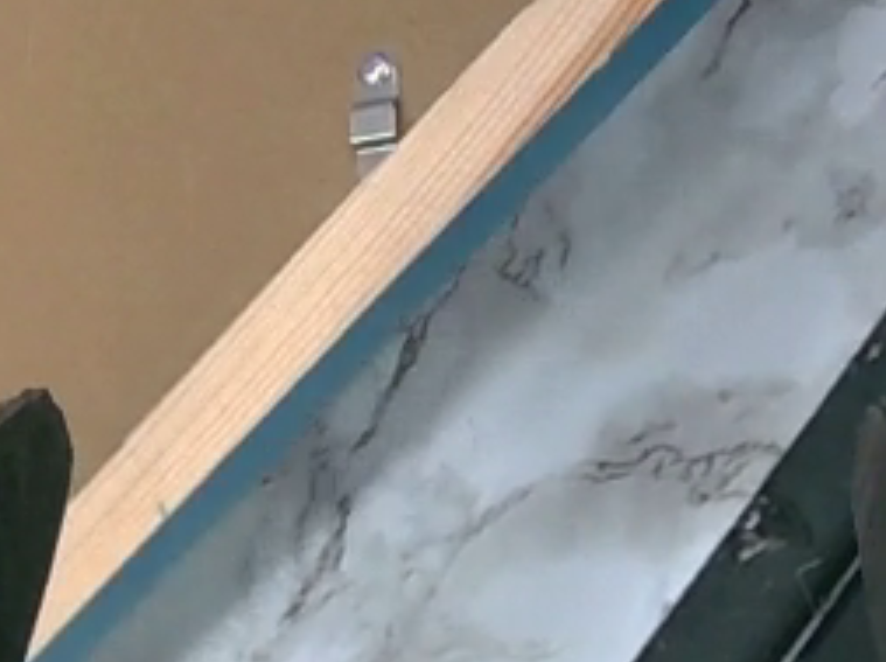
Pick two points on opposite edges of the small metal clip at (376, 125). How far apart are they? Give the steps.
True span ≈ 1.8 cm
Opposite edges: (376, 54), (376, 166)
Apparent span = 166 - 54 = 112 px
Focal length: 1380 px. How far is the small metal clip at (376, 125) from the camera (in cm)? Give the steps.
Depth = focal length * true span / apparent span = 1380 * 1.8 / 112 = 22.2 cm
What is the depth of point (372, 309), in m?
0.208
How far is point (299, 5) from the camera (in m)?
0.222
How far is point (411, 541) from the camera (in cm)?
30.2
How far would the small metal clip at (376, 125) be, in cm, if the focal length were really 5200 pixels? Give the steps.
Depth = focal length * true span / apparent span = 5200 * 1.8 / 112 = 83.6 cm
